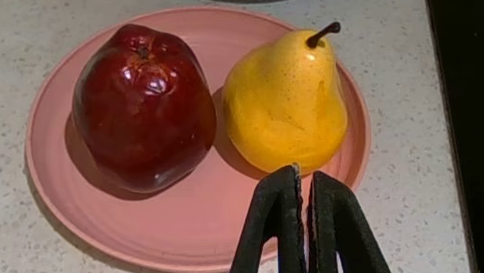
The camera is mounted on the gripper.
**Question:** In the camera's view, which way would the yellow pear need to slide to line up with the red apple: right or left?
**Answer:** left

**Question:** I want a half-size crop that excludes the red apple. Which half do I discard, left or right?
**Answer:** left

